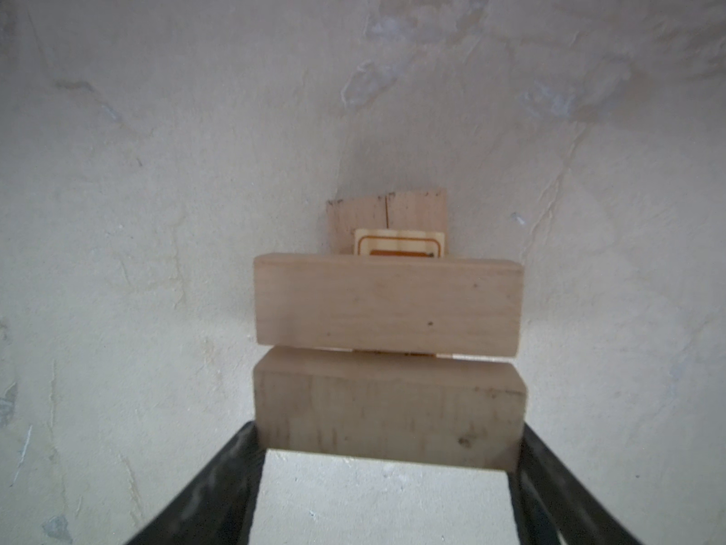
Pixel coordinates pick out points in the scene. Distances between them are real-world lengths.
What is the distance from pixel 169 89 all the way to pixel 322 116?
6.9 centimetres

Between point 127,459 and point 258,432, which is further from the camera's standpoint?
point 127,459

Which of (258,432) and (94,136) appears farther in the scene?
(94,136)

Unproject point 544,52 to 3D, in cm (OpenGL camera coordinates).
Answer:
(7.6, 8.6, -12.1)

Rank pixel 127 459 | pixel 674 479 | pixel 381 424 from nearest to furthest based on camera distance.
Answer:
pixel 381 424 < pixel 674 479 < pixel 127 459

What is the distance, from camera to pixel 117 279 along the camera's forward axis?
0.158m

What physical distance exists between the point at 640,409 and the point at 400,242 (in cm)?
14.8

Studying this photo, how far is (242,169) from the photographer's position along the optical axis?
0.469 feet

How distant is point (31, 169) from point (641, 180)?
27.7cm

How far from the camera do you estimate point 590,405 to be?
5.60 inches

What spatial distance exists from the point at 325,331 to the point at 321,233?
64mm

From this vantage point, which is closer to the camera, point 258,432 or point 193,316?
point 258,432

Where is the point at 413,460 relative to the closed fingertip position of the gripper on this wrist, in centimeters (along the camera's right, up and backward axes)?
(0.9, 0.0, 0.8)

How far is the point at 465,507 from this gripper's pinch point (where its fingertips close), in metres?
0.102

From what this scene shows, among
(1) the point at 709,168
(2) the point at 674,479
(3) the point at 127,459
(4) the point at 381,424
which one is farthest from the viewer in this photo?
(3) the point at 127,459

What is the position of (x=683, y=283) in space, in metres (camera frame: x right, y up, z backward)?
(0.146, -0.005, -0.129)

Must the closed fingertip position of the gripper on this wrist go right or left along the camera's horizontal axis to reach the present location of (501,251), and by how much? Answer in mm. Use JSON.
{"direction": "right", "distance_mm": 58}

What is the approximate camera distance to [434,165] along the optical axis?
13.3 cm

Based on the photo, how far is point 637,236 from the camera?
5.05 inches

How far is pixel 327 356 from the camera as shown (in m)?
0.092

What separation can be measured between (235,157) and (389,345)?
0.357ft

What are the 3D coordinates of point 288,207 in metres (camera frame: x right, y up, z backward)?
(-0.033, 0.028, -0.143)

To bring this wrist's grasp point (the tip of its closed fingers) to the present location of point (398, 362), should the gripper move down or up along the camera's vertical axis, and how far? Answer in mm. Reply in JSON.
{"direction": "up", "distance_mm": 25}

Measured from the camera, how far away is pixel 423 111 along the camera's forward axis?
0.428ft

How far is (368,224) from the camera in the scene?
0.414ft

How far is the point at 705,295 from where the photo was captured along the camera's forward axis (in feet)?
0.422

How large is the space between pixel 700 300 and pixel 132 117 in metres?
0.269
